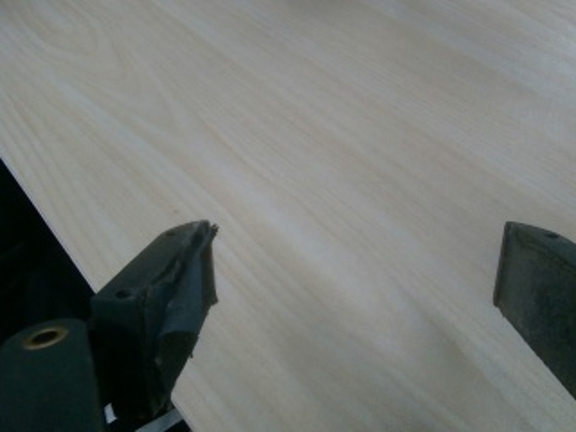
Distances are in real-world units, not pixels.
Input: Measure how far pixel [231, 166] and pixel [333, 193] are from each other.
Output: Just about 4.5 cm.
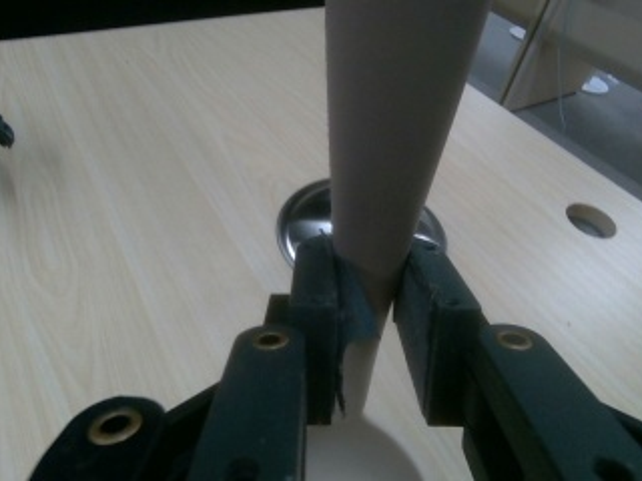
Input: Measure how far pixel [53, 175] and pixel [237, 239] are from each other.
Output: Just about 17.9 cm.
